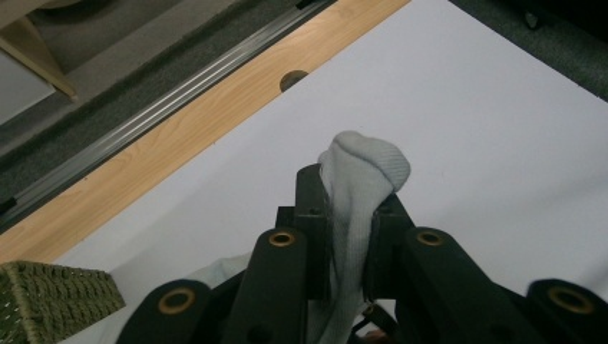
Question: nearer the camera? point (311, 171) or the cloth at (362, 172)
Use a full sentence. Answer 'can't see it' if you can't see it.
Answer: In the comparison between point (311, 171) and the cloth at (362, 172), the closer to the camera is the cloth at (362, 172).

